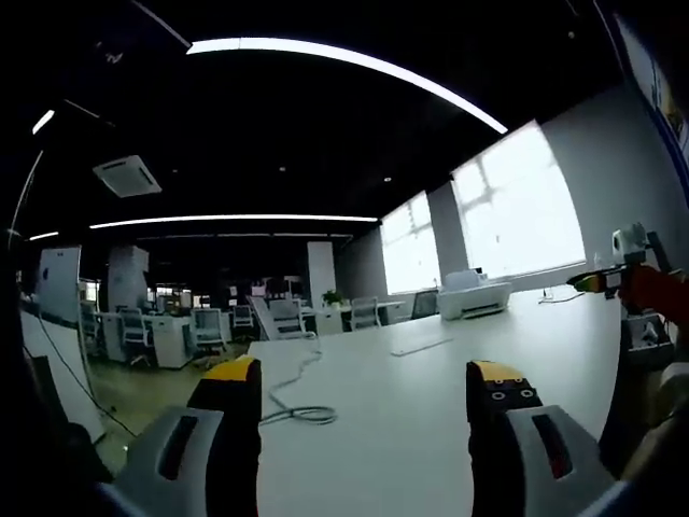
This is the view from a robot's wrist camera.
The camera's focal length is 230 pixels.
Input: Which is at less depth: pixel column 373, row 235 or pixel column 441, row 298?
Output: pixel column 441, row 298
Input: Which is at less depth: pixel column 231, row 367 or pixel column 224, row 235?
Output: pixel column 231, row 367
Input: Which is at less depth: pixel column 434, row 268 or pixel column 506, row 148?
Output: pixel column 506, row 148
Input: How far back from the lens is pixel column 445, row 246 in meters?
Output: 3.45
